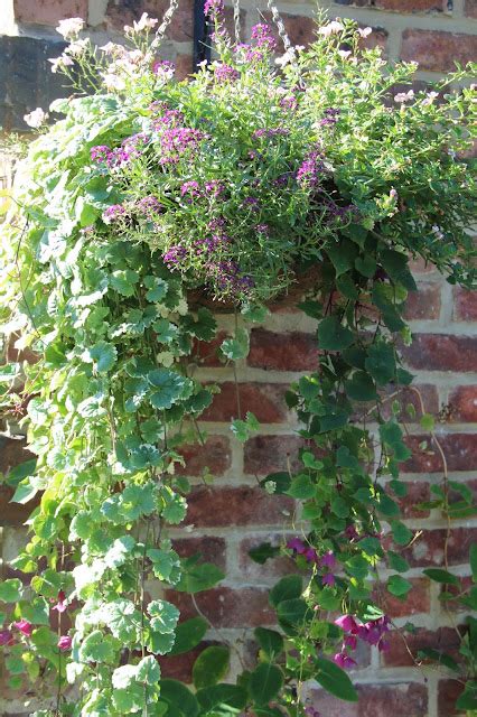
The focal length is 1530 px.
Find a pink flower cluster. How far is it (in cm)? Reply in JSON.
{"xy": [363, 633], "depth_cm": 212.0}
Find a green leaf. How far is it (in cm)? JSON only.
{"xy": [211, 667], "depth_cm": 221.9}
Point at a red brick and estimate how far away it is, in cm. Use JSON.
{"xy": [227, 606], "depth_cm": 224.9}
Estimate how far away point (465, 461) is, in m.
2.373
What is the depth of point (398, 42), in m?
2.363
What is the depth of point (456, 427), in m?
2.365
